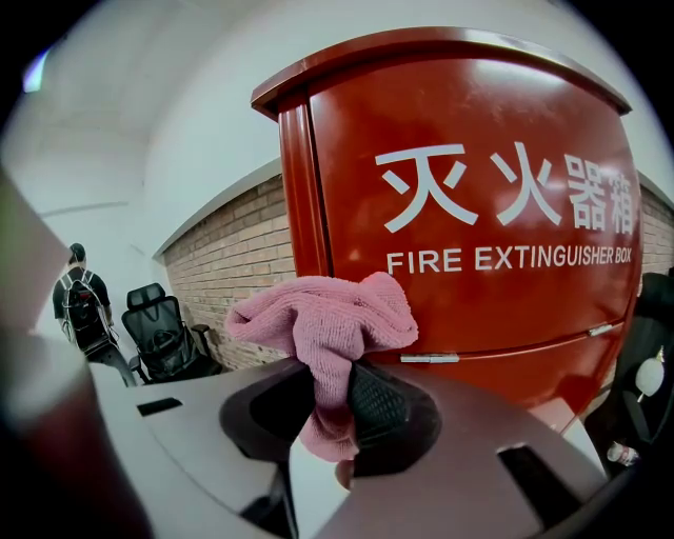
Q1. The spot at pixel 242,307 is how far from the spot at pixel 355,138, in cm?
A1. Estimated: 11.8 cm.

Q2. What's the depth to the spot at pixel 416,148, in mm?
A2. Approximately 61 mm.

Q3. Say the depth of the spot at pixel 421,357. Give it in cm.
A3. I'd say 10.0 cm.

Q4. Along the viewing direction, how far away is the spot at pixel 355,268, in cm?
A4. About 10.2 cm.

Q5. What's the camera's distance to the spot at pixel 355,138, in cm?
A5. I'd estimate 7.1 cm.

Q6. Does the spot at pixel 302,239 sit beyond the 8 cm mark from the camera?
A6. yes

